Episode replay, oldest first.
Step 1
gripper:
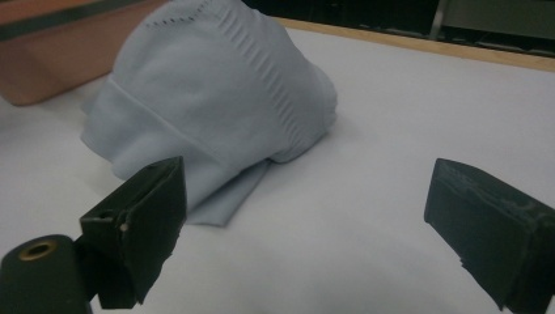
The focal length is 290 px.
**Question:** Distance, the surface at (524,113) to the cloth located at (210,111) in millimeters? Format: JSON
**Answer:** {"result_mm": 290}

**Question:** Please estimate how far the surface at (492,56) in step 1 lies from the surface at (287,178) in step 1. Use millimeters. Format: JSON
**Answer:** {"result_mm": 382}

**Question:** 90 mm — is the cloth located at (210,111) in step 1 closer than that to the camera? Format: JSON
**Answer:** {"result": false}

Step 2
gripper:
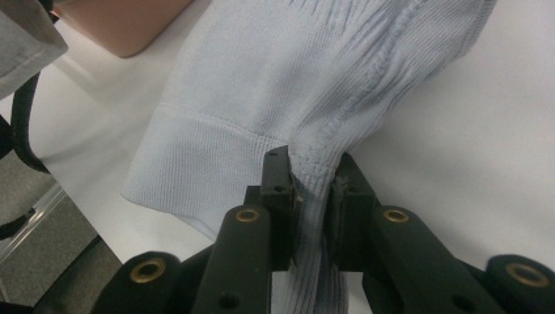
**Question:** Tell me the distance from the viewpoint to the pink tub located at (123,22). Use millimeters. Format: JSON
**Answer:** {"result_mm": 272}

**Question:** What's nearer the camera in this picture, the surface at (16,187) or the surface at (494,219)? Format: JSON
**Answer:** {"result": "surface at (494,219)"}

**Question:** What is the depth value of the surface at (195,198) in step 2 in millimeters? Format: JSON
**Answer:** {"result_mm": 142}

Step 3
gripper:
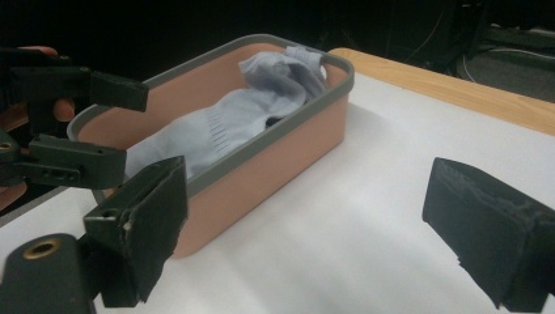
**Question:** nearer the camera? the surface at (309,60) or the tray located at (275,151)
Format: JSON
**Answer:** {"result": "tray located at (275,151)"}

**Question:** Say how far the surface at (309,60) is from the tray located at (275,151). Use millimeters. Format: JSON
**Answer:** {"result_mm": 122}

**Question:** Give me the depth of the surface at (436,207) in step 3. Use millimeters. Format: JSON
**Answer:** {"result_mm": 85}

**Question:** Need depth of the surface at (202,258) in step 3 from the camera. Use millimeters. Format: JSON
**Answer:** {"result_mm": 259}

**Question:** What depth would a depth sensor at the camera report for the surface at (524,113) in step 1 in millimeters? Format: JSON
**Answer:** {"result_mm": 268}

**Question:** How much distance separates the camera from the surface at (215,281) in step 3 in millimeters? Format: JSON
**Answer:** {"result_mm": 242}

